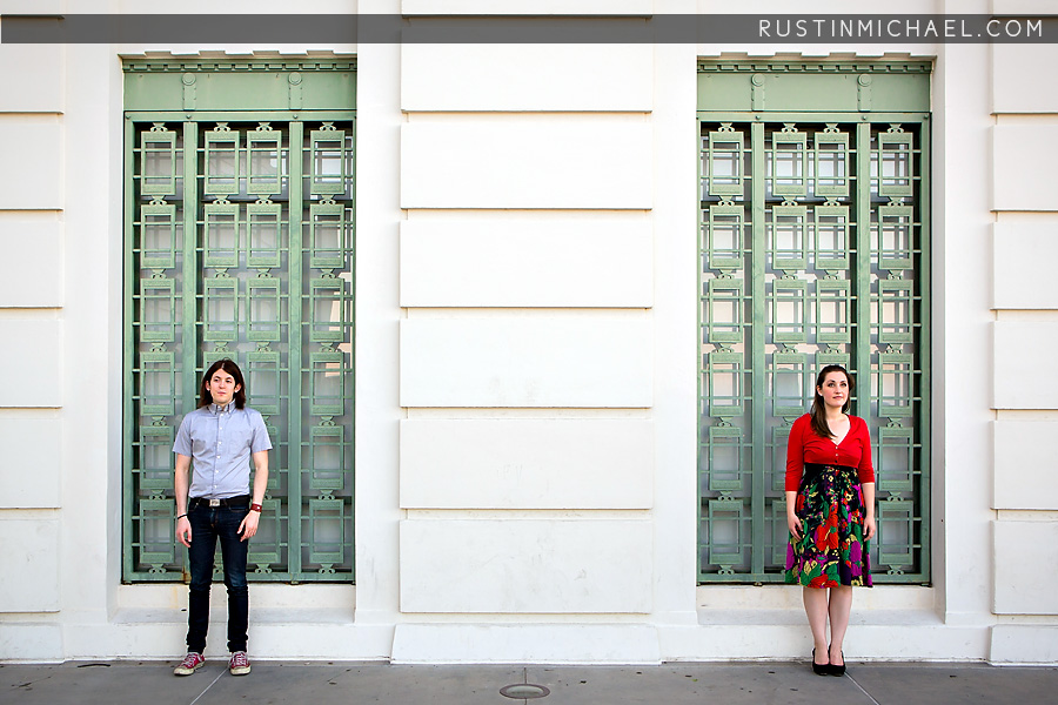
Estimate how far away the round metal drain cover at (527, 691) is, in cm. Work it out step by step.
Edges: (499, 691), (549, 691)
Real size ≈ 29.8 cm
Size in the image = 549 - 499 = 50 px
Focal length ≈ 810 px
Depth = focal length · real size / size in the image = 810 · 29.8 / 50 = 482.8 cm
